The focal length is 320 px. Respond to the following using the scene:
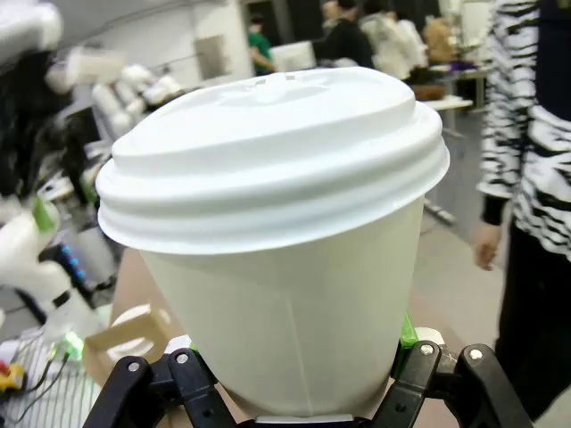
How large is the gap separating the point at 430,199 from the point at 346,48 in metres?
1.542

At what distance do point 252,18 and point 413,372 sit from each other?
4.610m

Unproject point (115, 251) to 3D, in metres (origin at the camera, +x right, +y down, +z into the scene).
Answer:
(-1.255, 0.220, 2.163)

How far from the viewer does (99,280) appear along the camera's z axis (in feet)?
7.121

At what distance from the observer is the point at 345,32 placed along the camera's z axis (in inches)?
101.91

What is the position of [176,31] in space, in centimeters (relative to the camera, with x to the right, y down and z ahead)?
(-201.5, -348.5, 502.6)

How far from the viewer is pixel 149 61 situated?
16.877 ft

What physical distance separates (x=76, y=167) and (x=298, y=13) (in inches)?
239.26

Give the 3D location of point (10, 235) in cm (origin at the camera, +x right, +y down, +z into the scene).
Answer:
(-60.4, 3.2, 52.6)

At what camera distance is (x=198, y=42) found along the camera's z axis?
17.150ft

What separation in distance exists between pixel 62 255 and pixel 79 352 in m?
1.598

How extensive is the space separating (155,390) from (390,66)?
3673 millimetres

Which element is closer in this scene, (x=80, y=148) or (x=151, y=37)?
(x=80, y=148)

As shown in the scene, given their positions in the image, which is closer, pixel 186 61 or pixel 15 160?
pixel 15 160

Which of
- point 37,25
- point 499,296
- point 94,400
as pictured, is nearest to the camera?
point 37,25

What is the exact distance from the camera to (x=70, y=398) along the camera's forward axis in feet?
1.909

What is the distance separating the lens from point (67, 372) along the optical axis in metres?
0.651

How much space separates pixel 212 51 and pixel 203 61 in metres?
0.262

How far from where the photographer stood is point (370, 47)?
2.709 meters

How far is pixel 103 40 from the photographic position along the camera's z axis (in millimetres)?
4715

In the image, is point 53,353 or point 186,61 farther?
point 186,61

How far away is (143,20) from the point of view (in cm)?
475.6

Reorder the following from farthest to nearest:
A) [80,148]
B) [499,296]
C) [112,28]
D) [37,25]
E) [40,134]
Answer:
[112,28], [499,296], [80,148], [40,134], [37,25]
